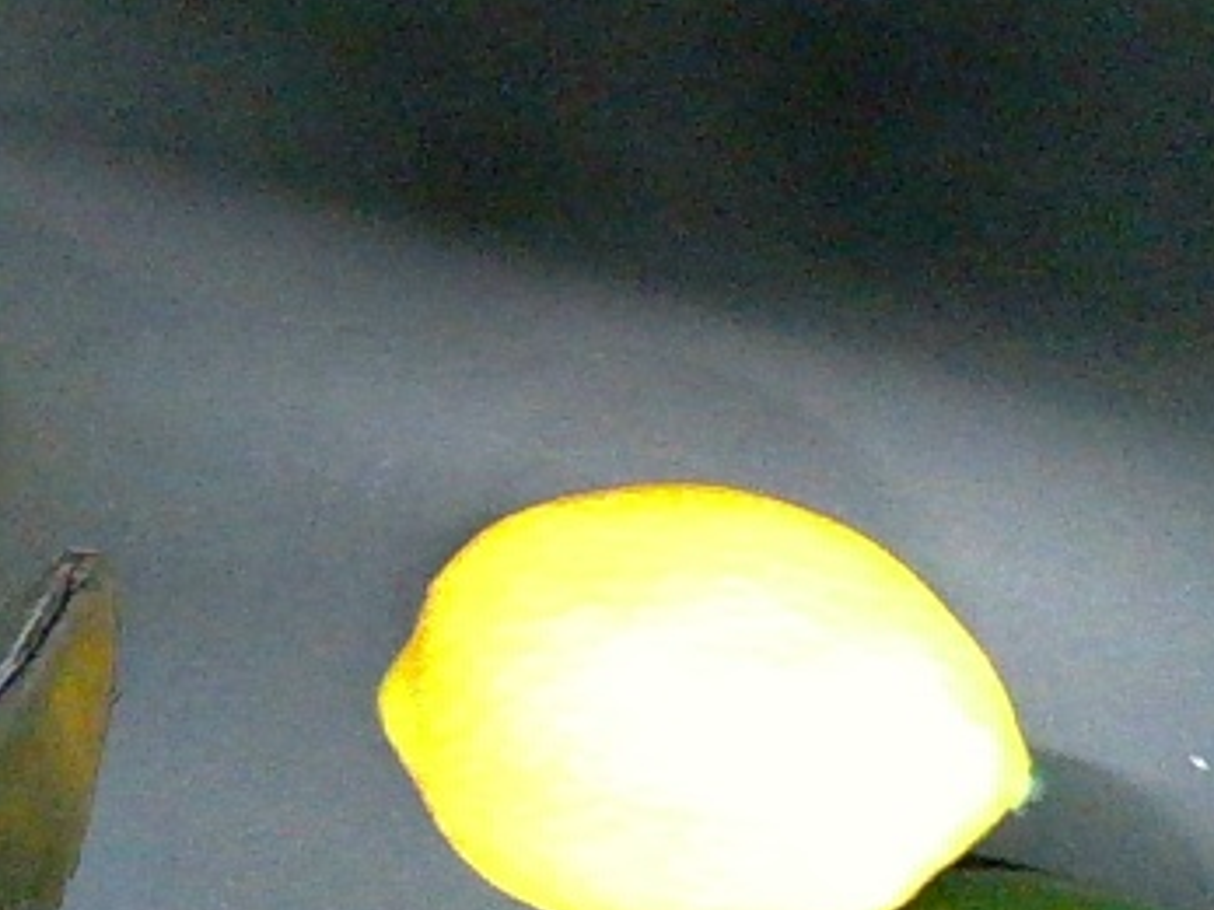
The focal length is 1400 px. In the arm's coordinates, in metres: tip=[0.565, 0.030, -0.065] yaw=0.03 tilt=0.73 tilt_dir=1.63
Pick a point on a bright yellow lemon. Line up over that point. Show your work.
Bright yellow lemon: pixel (697, 715)
Going straight down, the gripper lands at: (620, 595)
Error right in the image: about 0.011 m
Error up in the image: about -0.016 m
Image right, in the arm's axes = (cos(yaw), sin(yaw)) = (cos(0.03), sin(0.03)) = (1.000, 0.030)
Image up, in the arm's axes = (-sin(yaw), cos(yaw)) = (-0.030, 1.000)
Move = error right * image right + error up * image up = 0.011 * (1.000, 0.030) + (-0.016) * (-0.030, 1.000) = (0.011, -0.016) m
Target = tip + move = (0.565, 0.030) + (0.011, -0.016) = (0.576, 0.014) m
Distance to move = sqrt(0.011^2 + (-0.016)^2) = 0.019 m
Lined up already (within 0.02 m)? 0.019 < 0.02, so yes
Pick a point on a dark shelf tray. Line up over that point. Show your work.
Dark shelf tray: pixel (593, 106)
Going straight down, the gripper lands at: (620, 595)
Error right in the image: about -0.004 m
Error up in the image: about 0.084 m
Image right, in the arm's axes = (cos(yaw), sin(yaw)) = (cos(0.03), sin(0.03)) = (1.000, 0.030)
Image up, in the arm's axes = (-sin(yaw), cos(yaw)) = (-0.030, 1.000)
Move = error right * image right + error up * image up = -0.004 * (1.000, 0.030) + 0.084 * (-0.030, 1.000) = (-0.007, 0.084) m
Target = tip + move = (0.565, 0.030) + (-0.007, 0.084) = (0.558, 0.114) m
Distance to move = sqrt((-0.007)^2 + 0.084^2) = 0.084 m
Lined up already (within 0.02 m)? 0.084 >= 0.02, so no
